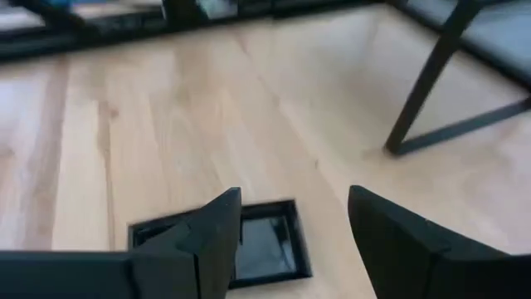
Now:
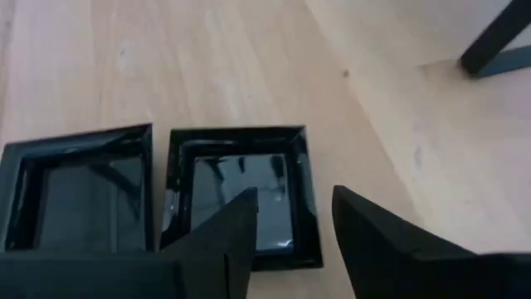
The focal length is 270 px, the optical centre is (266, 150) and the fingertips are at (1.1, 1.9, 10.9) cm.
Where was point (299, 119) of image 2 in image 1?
[291, 194]
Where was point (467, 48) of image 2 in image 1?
[387, 138]
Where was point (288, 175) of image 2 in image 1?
[290, 235]
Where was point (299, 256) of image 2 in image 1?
[299, 273]
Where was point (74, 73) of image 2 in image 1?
[150, 177]
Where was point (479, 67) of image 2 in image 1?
[396, 150]
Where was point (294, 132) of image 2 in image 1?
[288, 204]
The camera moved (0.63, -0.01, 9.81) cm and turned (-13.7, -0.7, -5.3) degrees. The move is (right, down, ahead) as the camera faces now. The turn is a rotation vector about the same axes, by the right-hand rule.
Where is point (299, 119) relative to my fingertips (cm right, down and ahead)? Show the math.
Match in image 1: (291, 194)
Lens distortion: small
Without the rotation = (291, 194) rotated by (13.7, 0.7, 5.3) degrees = (293, 131)
Disparity in y = 131 - 119 = 12 px
Pixels from centre = 131 - 150 = -19 px
Depth = (focal length * move down - pixels from centre * move ahead) / disparity = (270 * (-0.01) - (-19) * 9.81) / 12 = (-2.7 - (-186.39)) / 12 = 183.69 / 12 = 15.3 cm
Right of the camera = (x - centre x) * depth / focal length = (299 - 266) * 15.3 / 270 = 1.9 cm
Down from the camera = (y - centre y) * depth / focal length = (119 - 150) * 15.3 / 270 = -1.8 cm
From the fingertips = (right, down, depth) - fingertips = (1.9, -1.8, 15.3) - (1.1, 1.9, 10.9) = (0.8, -3.7, 4.4) cm
If I closed now, would that point be between the fingertips? no
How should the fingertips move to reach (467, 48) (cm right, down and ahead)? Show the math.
Match in image 1: (387, 138)
Lens distortion: small
Without the rotation = (387, 138) rotated by (13.7, 0.7, 5.3) degrees = (399, 83)
Disparity in x = 399 - 467 = -68 px
Pixels from centre = 399 - 266 = 133 px
Depth = (focal length * move right - pixels from centre * move ahead) / disparity = (270 * 0.63 - 133 * 9.81) / (-68) = (170.1 - 1304.73) / (-68) = -1134.63 / (-68) = 16.7 cm
Right of the camera ≈ 12.6 cm
Down from the camera ≈ -6.4 cm
From the fingertips = (right, down, depth) - fingertips = (12.6, -6.4, 16.7) - (1.1, 1.9, 10.9) = (11.5, -8.3, 5.8) cm
If I closed now, would that point be between the fingertips? no
